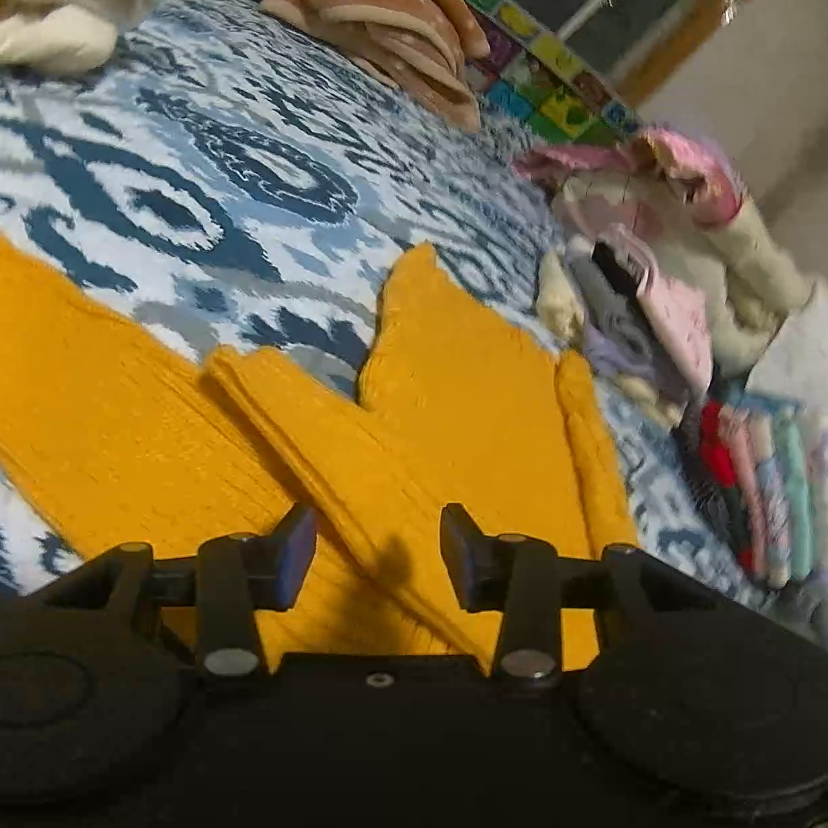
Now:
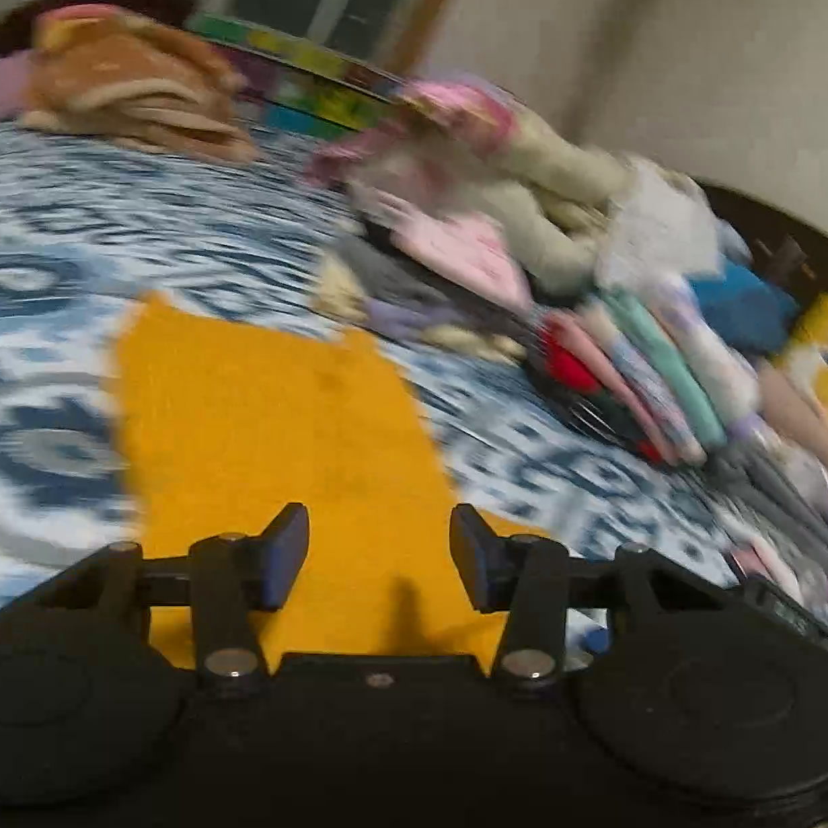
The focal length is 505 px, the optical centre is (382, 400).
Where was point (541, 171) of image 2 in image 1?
[743, 260]
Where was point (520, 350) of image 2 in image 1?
[678, 421]
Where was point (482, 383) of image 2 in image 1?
[647, 440]
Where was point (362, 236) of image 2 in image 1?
[595, 263]
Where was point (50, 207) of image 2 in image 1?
[303, 104]
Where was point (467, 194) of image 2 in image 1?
[672, 252]
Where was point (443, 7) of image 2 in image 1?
[688, 56]
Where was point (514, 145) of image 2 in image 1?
[730, 228]
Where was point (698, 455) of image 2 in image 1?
[783, 580]
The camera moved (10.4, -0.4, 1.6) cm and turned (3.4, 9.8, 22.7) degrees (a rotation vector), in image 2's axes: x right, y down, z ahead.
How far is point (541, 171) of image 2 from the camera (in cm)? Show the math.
Same point in image 1: (743, 260)
Lens distortion: too large to triangulate
Estimated depth ≈ 84.3 cm
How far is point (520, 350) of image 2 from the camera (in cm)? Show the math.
Same point in image 1: (678, 421)
Lens distortion: too large to triangulate
Estimated depth ≈ 62.2 cm
